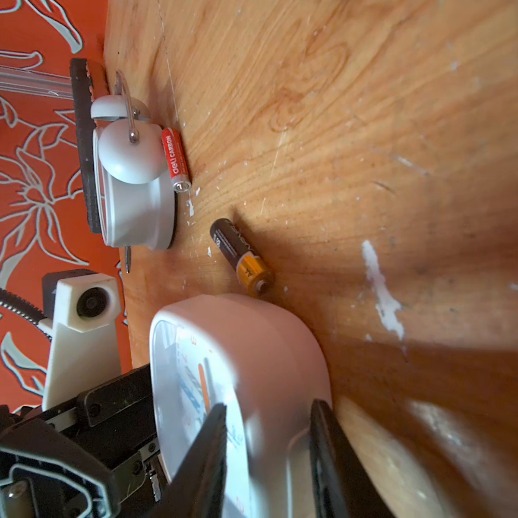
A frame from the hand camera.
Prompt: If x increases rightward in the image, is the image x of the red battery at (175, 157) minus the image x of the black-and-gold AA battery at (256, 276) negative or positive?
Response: negative

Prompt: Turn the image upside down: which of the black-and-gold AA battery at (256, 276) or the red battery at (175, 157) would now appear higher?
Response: the black-and-gold AA battery

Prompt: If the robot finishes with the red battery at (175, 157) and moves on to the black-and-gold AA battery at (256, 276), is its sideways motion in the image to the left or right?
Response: right

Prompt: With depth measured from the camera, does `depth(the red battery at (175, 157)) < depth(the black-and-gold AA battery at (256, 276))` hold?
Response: no

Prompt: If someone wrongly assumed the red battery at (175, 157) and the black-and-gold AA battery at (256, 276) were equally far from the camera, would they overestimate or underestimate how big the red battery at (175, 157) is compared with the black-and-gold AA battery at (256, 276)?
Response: underestimate

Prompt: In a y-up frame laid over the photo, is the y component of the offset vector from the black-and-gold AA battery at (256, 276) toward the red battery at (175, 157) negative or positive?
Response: positive

